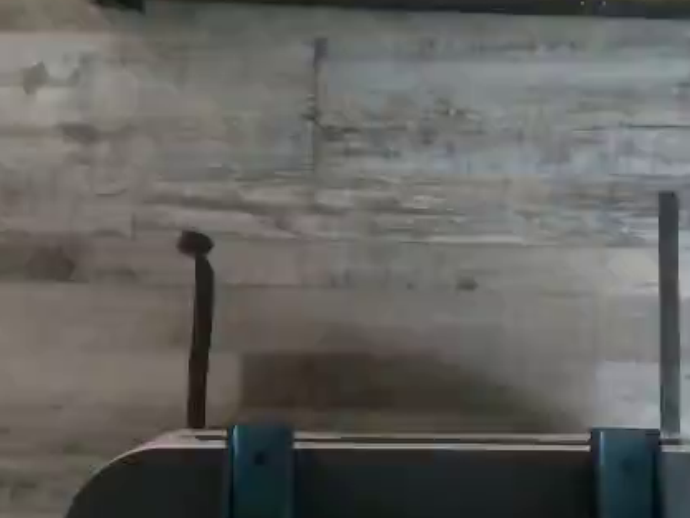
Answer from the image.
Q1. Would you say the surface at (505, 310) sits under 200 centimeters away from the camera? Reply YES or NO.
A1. YES

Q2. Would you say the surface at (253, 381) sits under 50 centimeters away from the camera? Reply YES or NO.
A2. NO

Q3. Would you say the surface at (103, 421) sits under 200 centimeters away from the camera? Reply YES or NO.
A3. YES

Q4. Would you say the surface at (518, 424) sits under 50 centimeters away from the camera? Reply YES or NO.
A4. NO

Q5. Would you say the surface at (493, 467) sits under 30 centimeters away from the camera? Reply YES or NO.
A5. NO

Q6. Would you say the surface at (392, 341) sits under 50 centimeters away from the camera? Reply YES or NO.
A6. NO

